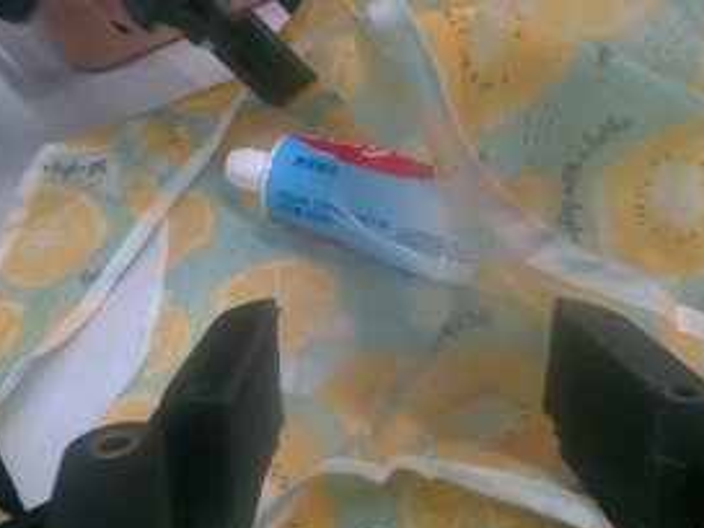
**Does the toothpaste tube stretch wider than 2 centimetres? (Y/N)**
Y

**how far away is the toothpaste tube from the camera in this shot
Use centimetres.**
The photo places the toothpaste tube at a depth of 20.1 centimetres.

